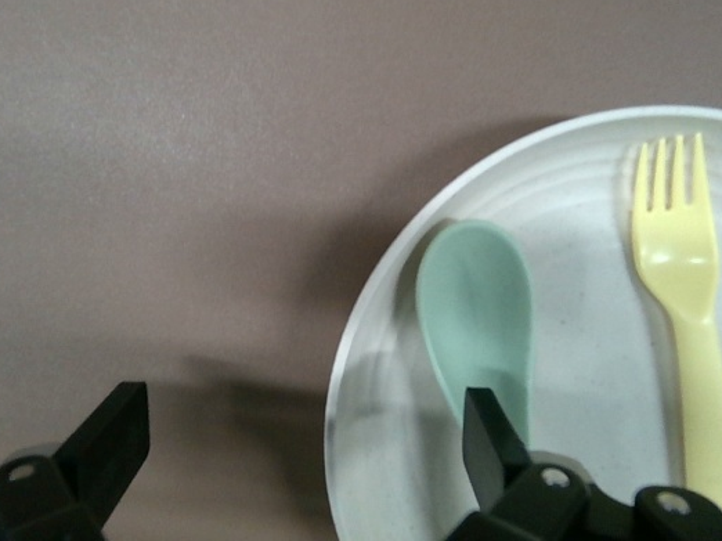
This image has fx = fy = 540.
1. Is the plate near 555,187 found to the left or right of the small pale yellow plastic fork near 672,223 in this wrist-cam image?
left
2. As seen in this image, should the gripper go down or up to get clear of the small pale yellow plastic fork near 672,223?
down
